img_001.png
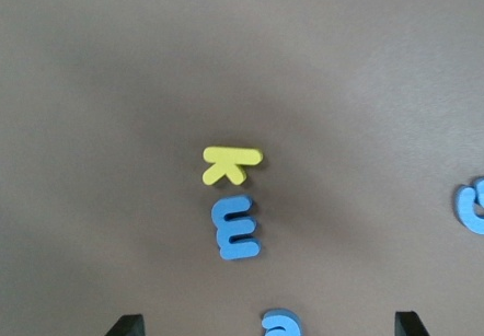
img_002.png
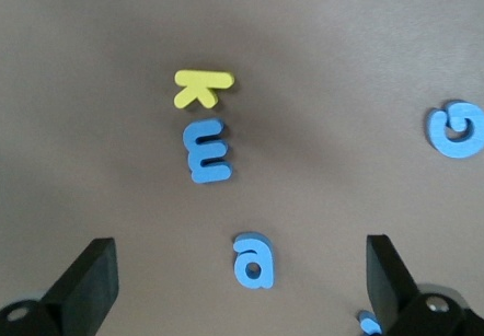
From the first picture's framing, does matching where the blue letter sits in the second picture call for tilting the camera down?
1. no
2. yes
2
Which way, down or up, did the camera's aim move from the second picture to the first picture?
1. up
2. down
1
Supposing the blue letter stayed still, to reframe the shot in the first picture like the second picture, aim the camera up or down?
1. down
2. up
1
